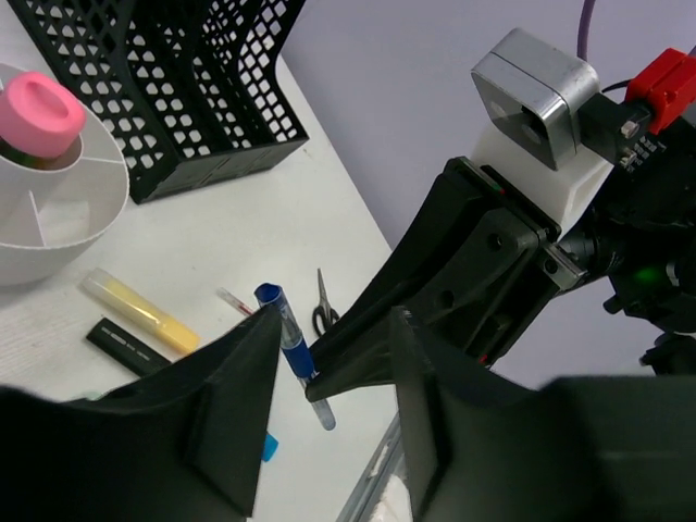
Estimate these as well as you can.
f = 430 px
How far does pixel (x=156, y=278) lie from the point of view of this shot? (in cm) Its depth is about 43.4 cm.
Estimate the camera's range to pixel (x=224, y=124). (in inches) It's 23.1 in away.
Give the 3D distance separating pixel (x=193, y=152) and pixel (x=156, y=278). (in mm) Straight line: 185 mm.
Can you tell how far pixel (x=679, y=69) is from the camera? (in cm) Looks like 13.7 cm.
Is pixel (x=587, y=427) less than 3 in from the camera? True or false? True.
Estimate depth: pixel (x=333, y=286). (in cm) Pixel (x=333, y=286) sits about 66.7 cm away.
